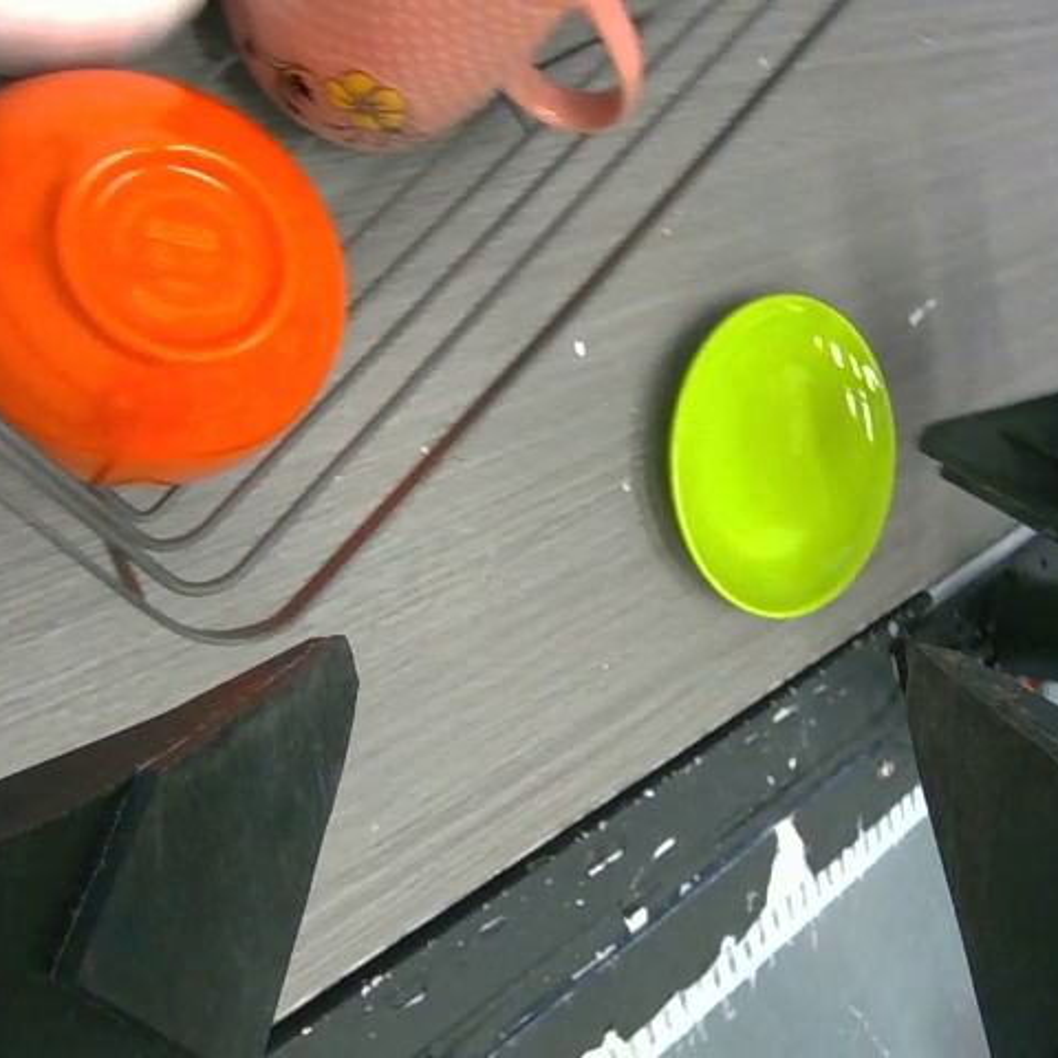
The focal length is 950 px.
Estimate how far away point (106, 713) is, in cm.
29.3
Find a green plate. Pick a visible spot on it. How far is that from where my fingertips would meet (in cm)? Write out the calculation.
Where the fingertips would meet: at (623, 649), depth ≈ 14.9 cm
Green plate: at (783, 430), depth ≈ 46.4 cm
Forward = object depth - fingertip depth = 46.4 - 14.9 = 31.5 cm
Right of the fingertips ≈ 7.1 cm
Down from the fingertips ≈ -6.8 cm
Straight-line distance = sqrt(forward^2 + right^2 + down^2) = sqrt(31.5^2 + 7.1^2 + (-6.8)^2) = 33.0 cm
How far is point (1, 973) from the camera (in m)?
0.066
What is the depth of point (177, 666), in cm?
30.4
